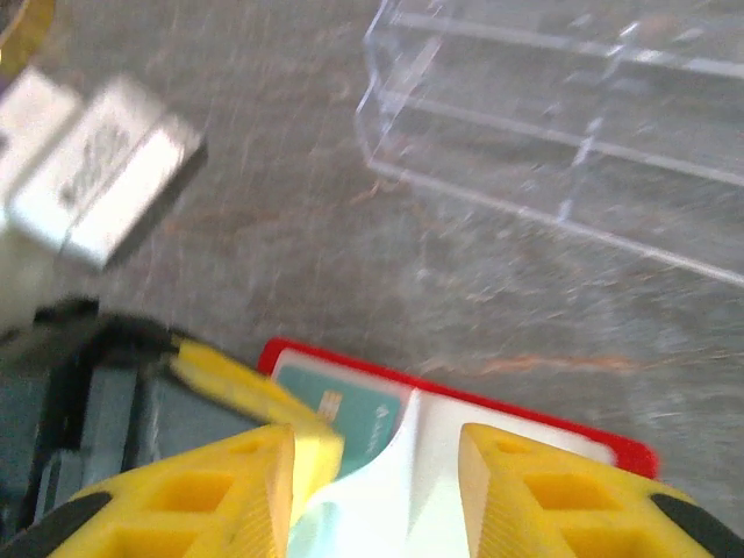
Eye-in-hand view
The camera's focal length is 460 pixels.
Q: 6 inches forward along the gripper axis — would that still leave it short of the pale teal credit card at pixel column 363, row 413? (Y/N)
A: N
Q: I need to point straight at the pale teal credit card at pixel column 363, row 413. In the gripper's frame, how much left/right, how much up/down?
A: left: 0.2 inches; down: 2.1 inches
